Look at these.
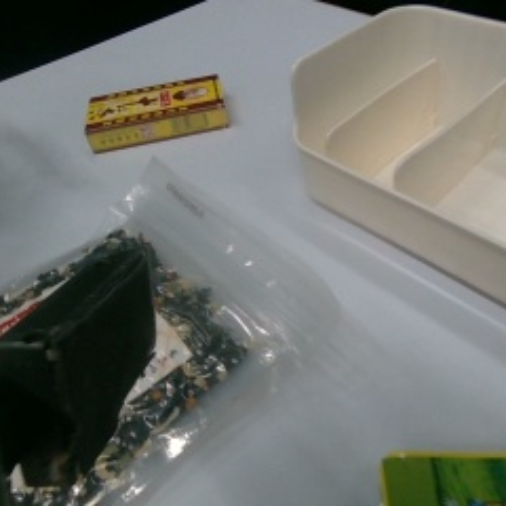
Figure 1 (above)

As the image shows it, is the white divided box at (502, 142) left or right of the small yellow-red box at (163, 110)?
right

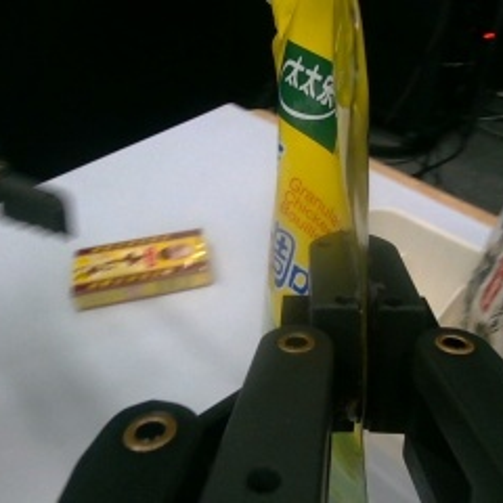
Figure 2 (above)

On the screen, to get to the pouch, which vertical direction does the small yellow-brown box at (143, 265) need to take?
up

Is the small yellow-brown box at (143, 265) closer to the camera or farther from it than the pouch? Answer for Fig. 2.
farther

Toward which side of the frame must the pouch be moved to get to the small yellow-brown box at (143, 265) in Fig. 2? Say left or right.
left

